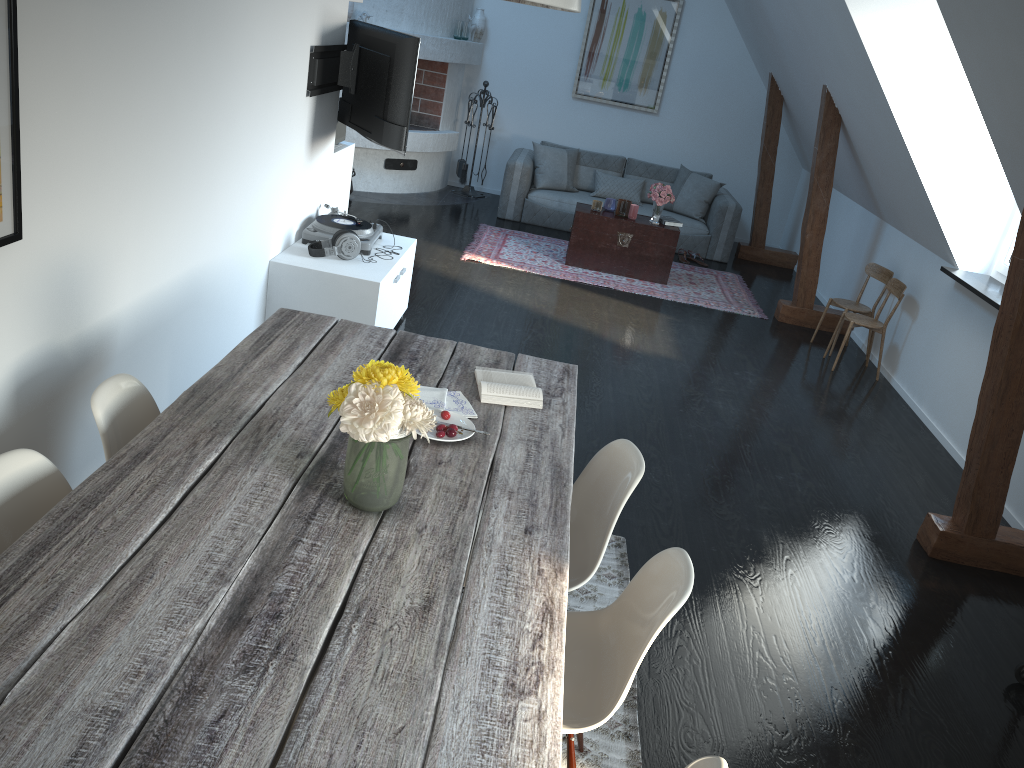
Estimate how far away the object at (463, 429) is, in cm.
258.1
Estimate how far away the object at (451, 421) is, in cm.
258.0
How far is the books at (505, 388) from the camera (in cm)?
295.0
